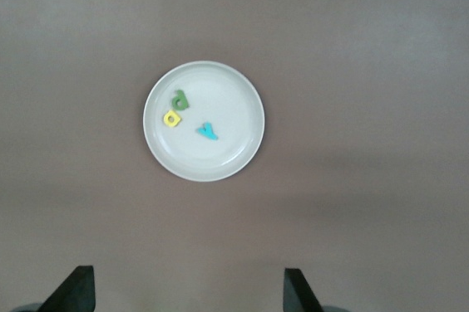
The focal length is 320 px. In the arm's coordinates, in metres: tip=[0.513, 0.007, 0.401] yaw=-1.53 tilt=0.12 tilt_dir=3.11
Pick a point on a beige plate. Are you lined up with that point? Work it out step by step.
Beige plate: pixel (232, 95)
Spot straight below the gripper: (206, 138)
Gap right in the picture ≈ 0.044 m
Gap up in the picture ≈ 0.073 m
Picture right, in the arm's axes = (cos(yaw), sin(yaw)) = (cos(-1.53), sin(-1.53)) = (0.041, -0.999)
Picture up, in the arm's axes = (-sin(yaw), cos(yaw)) = (0.999, 0.041)
Move = gap right × picture right + gap up × picture up = 0.044 × (0.041, -0.999) + 0.073 × (0.999, 0.041) = (0.075, -0.041) m
New position = tip + move = (0.513, 0.007) + (0.075, -0.041) = (0.588, -0.034) m
Distance to move = √(0.075² + (-0.041)²) = 0.085 m
Lined up (within 0.02 m)? 0.085 ≥ 0.02, so no
